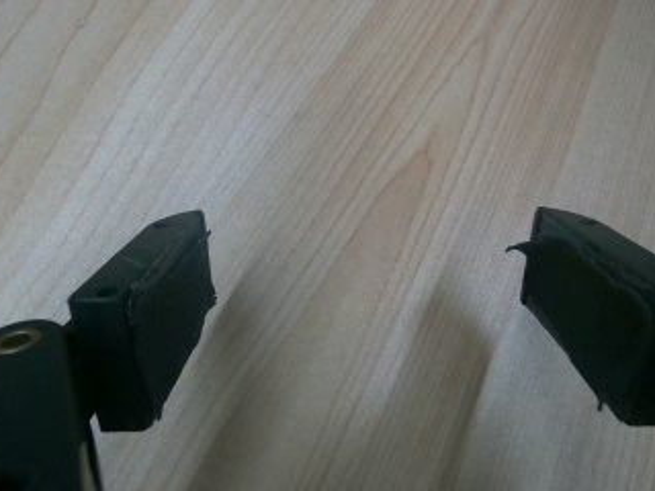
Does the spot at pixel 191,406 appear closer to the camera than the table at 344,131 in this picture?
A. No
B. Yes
B
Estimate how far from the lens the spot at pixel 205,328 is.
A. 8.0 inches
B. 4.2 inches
B
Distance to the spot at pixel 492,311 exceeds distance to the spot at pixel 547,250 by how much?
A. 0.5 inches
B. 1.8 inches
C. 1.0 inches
C
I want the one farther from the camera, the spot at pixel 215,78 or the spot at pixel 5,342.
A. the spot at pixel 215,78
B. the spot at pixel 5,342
A
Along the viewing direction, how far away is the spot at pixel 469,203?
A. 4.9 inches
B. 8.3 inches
A
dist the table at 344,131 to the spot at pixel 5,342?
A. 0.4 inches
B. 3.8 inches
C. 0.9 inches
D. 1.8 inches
B
